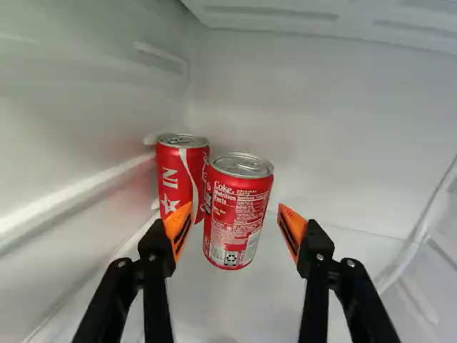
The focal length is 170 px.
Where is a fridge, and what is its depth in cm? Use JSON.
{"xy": [335, 91], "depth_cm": 20.3}
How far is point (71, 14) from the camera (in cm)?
9.2
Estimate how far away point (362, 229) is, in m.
0.261
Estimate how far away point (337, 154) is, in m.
0.229
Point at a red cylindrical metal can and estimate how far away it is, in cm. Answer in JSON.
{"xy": [240, 176], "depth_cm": 12.8}
